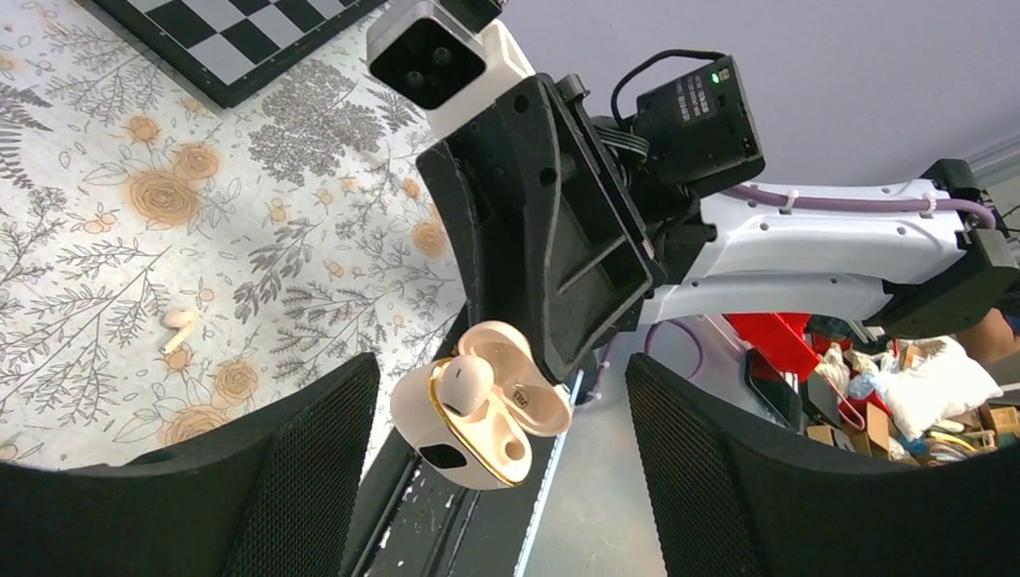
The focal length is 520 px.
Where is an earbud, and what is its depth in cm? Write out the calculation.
Location: (182, 317)
Opposite edges: (178, 346), (181, 308)
Size in the image = sqrt((181 - 178)^2 + (346 - 308)^2) = 38 px
Physical size ≈ 2.6 cm
Distance = focal length * physical size / size in the image = 520 * 2.6 / 38 = 35.6 cm
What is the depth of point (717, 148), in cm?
27.8
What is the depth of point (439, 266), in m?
0.502
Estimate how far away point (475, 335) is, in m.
0.173
